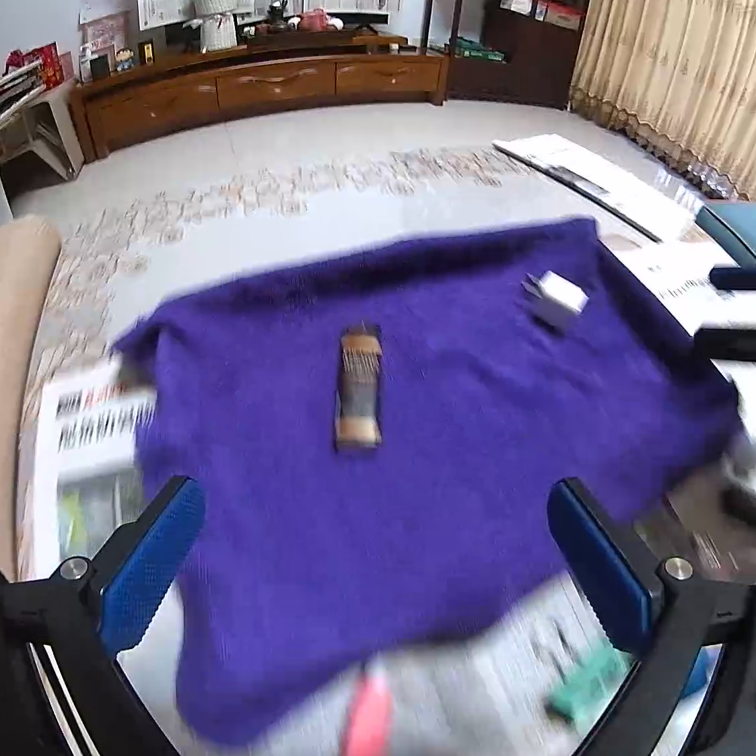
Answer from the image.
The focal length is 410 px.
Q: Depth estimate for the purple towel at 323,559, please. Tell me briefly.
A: The purple towel at 323,559 sits 17.0 centimeters from the camera.
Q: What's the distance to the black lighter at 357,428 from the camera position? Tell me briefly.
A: The range from the camera to the black lighter at 357,428 is 20.4 centimeters.
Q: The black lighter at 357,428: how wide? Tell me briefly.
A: To grasp the black lighter at 357,428, the gripper must open about 2.2 centimeters.
